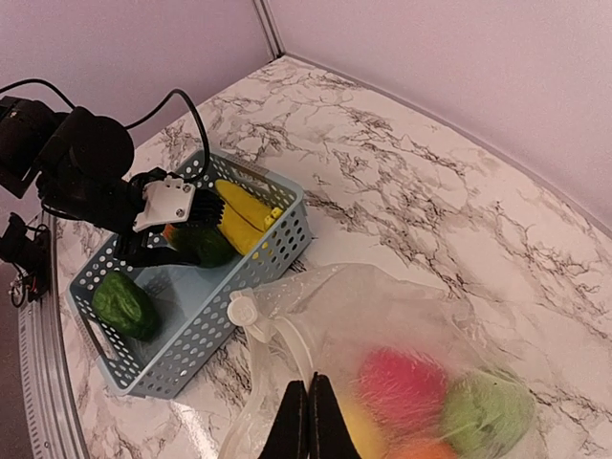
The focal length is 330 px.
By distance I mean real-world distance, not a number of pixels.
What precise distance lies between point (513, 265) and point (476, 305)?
69 mm

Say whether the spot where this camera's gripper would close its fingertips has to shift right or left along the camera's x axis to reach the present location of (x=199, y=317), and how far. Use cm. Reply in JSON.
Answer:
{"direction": "left", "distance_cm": 9.6}

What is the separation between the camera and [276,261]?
36.3 cm

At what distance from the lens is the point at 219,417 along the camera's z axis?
0.309m

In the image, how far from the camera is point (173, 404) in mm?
329

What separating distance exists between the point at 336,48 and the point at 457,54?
31.0cm

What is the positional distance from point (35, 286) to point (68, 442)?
1.086ft

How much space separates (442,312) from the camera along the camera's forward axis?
0.305 metres

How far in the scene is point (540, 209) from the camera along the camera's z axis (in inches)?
13.45

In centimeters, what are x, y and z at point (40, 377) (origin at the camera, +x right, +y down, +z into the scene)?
(-42.9, 25.0, 39.2)

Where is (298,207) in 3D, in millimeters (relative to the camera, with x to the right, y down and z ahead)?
(1, -20, 349)

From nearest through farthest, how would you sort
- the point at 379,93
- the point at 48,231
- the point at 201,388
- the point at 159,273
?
the point at 201,388 → the point at 159,273 → the point at 379,93 → the point at 48,231

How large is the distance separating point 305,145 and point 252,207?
195mm

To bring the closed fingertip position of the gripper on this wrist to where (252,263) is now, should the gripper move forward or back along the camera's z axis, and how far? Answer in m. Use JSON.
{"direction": "forward", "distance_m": 0.236}

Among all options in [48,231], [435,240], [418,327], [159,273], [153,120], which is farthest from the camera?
[153,120]

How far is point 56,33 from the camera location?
0.493 meters

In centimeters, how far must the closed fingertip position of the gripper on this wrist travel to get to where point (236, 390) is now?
27.1

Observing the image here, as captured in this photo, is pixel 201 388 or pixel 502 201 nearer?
pixel 201 388

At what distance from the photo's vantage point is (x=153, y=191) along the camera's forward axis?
31.0 cm

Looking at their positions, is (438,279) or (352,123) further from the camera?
(352,123)

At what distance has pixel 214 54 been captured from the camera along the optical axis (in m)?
0.754

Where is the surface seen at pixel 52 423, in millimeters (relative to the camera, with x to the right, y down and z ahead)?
(-372, 297, 339)

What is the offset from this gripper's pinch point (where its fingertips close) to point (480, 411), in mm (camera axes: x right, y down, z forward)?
(153, 104, 125)

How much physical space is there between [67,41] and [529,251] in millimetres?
910

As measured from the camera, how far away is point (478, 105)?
1.370ft

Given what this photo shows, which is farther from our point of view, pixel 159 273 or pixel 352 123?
pixel 352 123

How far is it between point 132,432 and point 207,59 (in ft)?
2.651
